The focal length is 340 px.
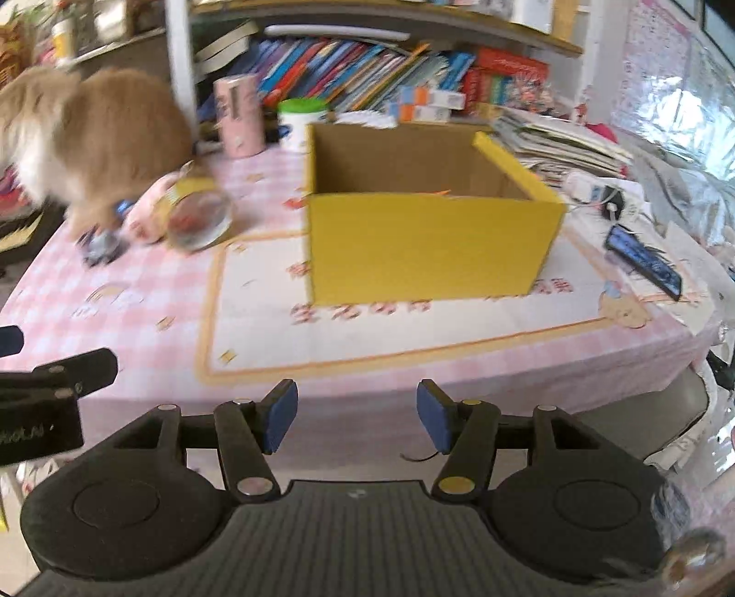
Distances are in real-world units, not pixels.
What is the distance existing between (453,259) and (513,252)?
64 mm

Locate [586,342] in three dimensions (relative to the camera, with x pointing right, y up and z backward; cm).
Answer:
(25.1, -4.1, -30.9)

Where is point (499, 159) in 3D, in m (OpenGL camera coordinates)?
(0.181, 0.182, -0.375)

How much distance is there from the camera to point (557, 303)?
1.148 feet

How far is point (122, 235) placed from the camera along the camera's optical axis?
0.415 m

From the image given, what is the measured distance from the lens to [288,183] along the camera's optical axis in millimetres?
520

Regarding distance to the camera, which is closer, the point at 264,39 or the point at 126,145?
the point at 126,145

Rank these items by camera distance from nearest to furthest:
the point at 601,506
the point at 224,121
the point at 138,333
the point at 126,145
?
the point at 601,506
the point at 138,333
the point at 126,145
the point at 224,121

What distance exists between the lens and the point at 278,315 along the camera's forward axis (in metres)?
0.320

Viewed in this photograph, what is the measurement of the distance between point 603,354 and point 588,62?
78.0cm

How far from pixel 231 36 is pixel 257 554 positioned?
819mm

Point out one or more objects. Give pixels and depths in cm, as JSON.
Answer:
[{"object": "yellow tape roll", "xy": [197, 221], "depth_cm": 41.1}, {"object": "fluffy tan cat", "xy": [105, 133], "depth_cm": 36.7}, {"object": "open yellow cardboard box", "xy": [427, 248], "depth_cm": 29.3}, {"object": "phone", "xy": [643, 262], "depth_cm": 39.2}, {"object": "pink plush toy", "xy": [146, 216], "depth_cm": 36.7}]

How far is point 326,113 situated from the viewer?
0.580 metres

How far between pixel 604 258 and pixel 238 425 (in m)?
0.550

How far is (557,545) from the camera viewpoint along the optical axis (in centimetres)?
3.6

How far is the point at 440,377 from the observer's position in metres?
0.280

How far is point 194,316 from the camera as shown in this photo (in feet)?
1.031
